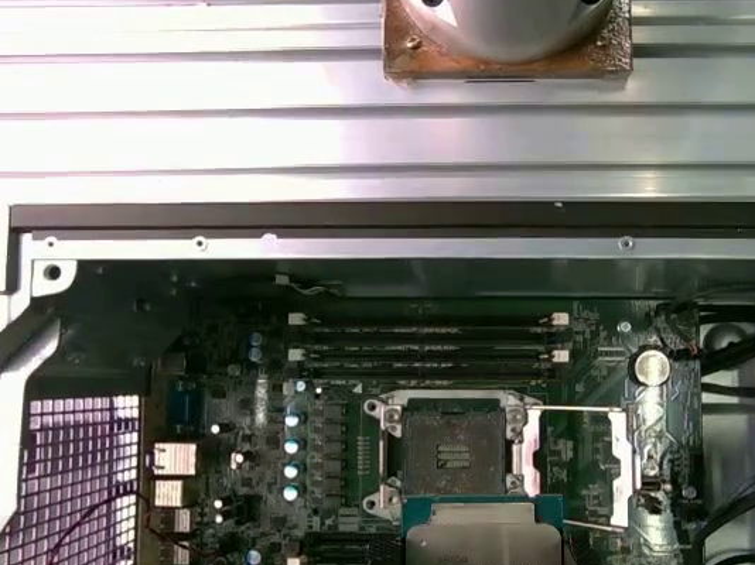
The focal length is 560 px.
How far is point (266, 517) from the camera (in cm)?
32.2
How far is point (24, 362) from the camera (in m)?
0.20
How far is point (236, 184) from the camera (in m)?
0.36
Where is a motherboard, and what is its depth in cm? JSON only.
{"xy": [325, 408], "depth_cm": 32.1}
